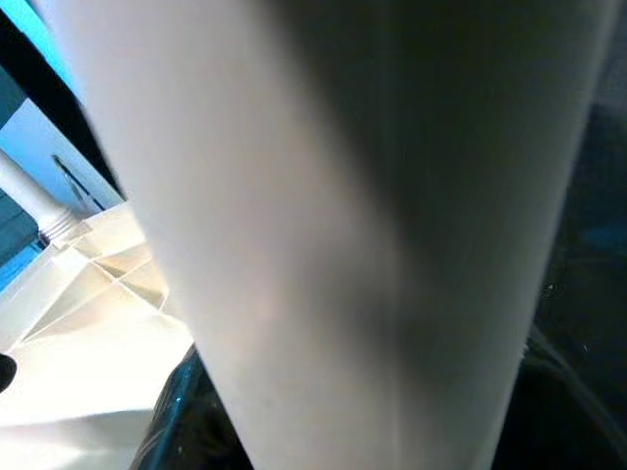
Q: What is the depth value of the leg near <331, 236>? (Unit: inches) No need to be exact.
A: The leg near <331, 236> sits about 2 inches away.
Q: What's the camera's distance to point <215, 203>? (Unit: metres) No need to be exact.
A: Roughly 0.05 metres from the viewpoint.
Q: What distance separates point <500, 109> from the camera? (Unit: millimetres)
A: Looks like 46 millimetres.
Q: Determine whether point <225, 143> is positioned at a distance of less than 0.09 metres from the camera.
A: yes
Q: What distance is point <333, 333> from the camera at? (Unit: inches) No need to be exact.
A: It's about 2 inches away.
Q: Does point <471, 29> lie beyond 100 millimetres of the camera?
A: no
